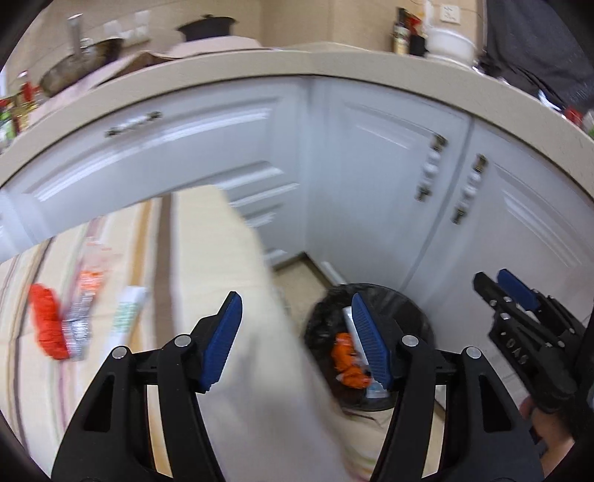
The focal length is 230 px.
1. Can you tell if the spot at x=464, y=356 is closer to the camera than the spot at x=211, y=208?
Yes.
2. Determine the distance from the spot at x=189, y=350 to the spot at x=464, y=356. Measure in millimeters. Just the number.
101
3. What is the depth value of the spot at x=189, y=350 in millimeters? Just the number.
69
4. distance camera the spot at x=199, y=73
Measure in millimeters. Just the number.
330
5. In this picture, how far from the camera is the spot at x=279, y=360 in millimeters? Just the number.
157
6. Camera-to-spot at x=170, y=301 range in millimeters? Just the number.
188
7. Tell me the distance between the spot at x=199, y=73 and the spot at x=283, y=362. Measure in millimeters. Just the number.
487
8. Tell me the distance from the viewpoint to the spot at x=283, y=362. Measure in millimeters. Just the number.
157
